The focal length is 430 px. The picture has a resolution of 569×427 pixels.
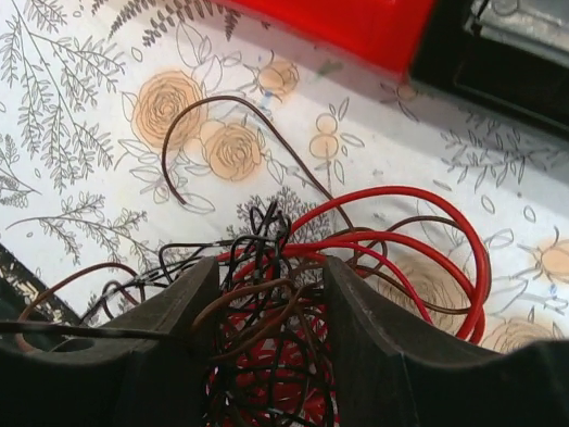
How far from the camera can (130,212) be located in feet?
0.693

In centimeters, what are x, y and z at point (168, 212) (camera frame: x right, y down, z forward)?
(-5.6, -0.1, 20.6)

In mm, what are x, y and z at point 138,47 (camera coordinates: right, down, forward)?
(-75, -85, 215)

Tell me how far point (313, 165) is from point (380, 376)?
12.4cm

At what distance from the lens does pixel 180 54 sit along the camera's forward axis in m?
0.209

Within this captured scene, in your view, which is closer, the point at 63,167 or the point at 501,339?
the point at 501,339

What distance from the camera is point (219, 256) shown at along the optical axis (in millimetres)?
194

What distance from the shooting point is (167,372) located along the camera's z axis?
0.277 feet

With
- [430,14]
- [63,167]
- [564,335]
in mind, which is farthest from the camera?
[63,167]

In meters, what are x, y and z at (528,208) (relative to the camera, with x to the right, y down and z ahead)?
(0.095, -0.002, 0.167)

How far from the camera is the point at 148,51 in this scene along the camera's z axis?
0.213m

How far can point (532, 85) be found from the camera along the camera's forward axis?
135 millimetres

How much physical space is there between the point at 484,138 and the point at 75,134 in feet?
0.649

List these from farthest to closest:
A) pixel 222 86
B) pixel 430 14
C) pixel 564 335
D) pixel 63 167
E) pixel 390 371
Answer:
pixel 63 167 > pixel 222 86 > pixel 564 335 > pixel 430 14 > pixel 390 371

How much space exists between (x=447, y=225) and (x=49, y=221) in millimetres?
198

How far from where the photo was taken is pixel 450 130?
0.578 feet

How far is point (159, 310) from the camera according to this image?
9.4cm

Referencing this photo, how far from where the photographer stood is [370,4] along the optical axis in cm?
14.2

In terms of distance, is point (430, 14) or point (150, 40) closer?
point (430, 14)

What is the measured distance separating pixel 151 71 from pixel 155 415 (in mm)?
179

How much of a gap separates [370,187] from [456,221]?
0.121 ft

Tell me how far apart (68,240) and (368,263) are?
0.153m

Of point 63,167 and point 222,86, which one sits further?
point 63,167
